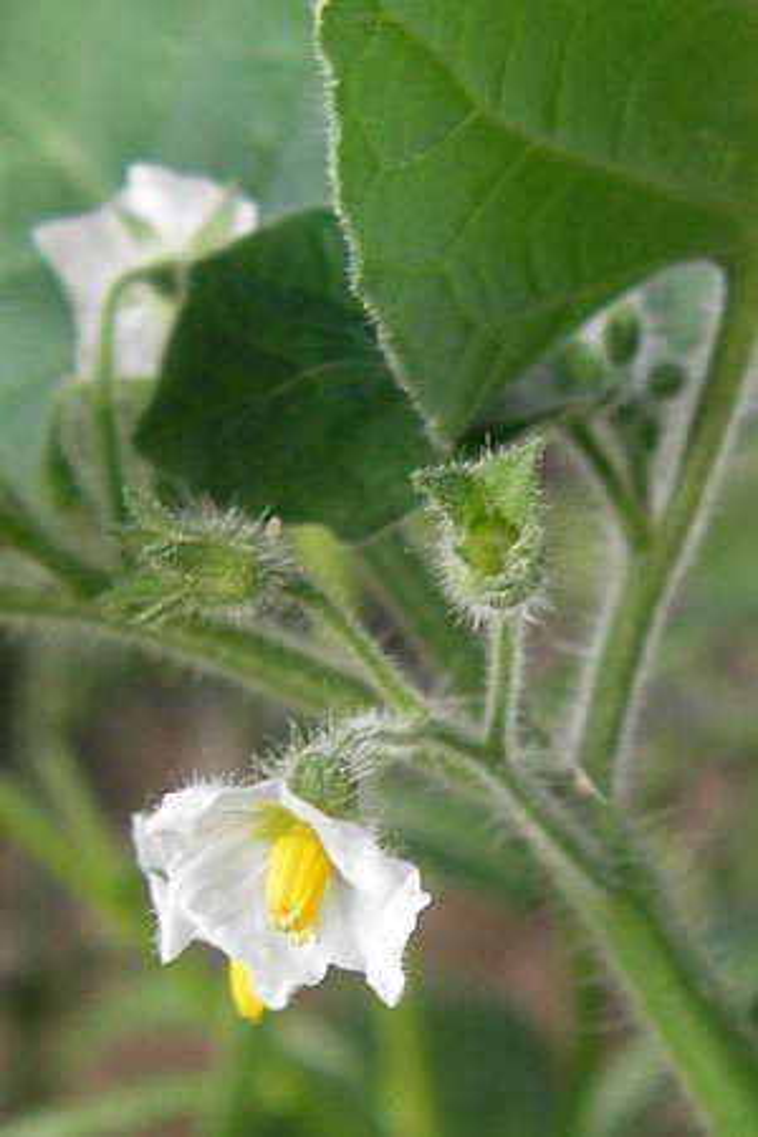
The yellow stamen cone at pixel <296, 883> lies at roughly 107 mm from the camera.
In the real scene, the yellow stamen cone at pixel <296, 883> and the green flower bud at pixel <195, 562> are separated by 12 mm, point to point.
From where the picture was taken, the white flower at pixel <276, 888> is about 107 mm away.
